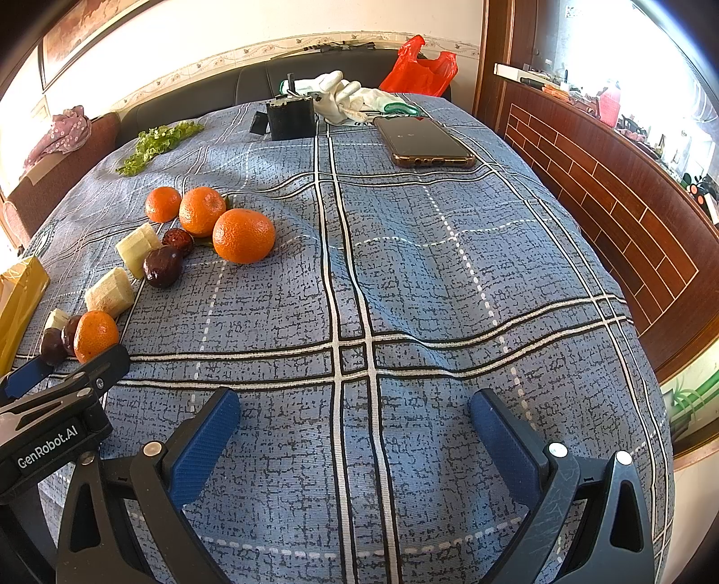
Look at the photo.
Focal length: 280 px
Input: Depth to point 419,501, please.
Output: ~7.7 centimeters
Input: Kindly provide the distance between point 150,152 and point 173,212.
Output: ~31.1 centimeters
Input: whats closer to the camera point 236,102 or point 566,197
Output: point 566,197
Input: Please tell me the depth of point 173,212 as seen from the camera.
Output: ~19.4 centimeters
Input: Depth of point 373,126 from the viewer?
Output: ~30.3 centimeters
